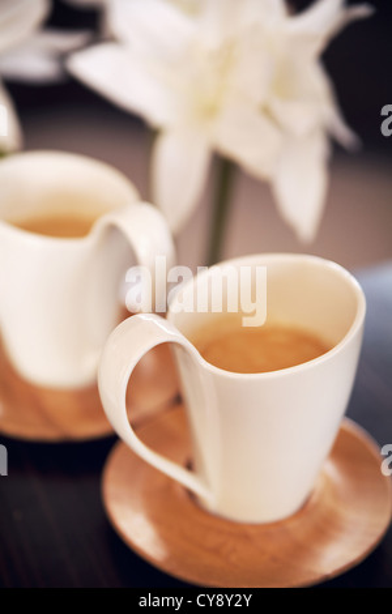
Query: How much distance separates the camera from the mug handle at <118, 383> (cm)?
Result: 52.0
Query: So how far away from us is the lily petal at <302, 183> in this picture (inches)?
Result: 26.7
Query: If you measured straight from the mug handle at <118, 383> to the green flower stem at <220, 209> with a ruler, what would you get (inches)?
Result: 8.9
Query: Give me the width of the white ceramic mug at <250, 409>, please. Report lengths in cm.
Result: 10.0
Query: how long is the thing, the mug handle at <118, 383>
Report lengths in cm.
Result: 8.0
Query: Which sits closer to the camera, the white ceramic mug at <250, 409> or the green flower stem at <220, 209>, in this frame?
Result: white ceramic mug
